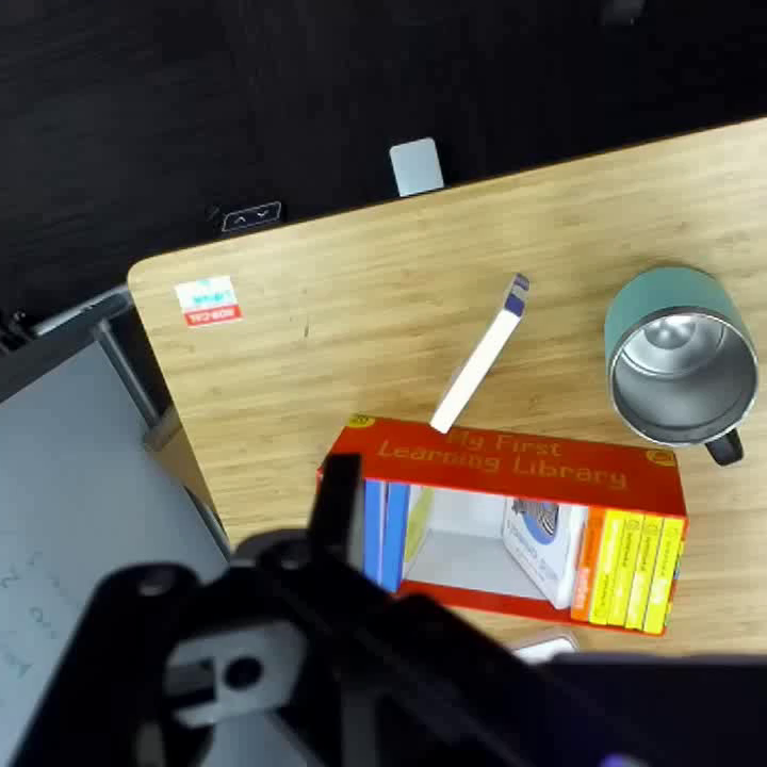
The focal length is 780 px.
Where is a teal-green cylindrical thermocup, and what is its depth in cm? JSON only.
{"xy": [678, 339], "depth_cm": 57.5}
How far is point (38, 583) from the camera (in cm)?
120.5
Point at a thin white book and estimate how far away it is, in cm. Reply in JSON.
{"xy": [489, 347], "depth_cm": 52.0}
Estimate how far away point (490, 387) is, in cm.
63.4
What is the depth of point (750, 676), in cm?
9.3
